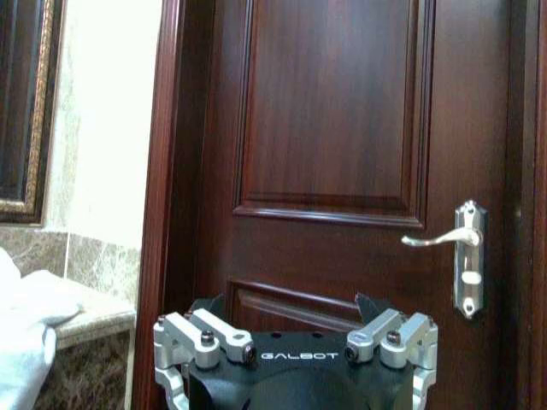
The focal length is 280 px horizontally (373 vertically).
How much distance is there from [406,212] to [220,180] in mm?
436

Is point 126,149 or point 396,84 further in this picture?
point 126,149

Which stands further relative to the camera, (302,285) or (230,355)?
(302,285)

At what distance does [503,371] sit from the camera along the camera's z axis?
1.263 ft

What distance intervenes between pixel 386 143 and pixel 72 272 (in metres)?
0.879

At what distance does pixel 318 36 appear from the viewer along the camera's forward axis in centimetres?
60.9

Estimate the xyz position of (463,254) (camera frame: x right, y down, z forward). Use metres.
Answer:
(0.287, 0.055, 0.435)

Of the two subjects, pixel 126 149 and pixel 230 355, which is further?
pixel 126 149

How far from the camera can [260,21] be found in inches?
27.17

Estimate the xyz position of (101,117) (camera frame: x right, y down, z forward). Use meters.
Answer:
(-0.526, -0.198, 0.819)

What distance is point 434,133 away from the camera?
48.3cm

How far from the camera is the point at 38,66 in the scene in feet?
2.508

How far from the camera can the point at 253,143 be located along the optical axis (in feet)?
2.206

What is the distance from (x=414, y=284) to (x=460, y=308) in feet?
0.228

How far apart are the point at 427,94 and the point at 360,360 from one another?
48.2 cm

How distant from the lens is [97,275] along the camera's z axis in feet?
2.431

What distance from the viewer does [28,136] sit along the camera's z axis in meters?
0.750
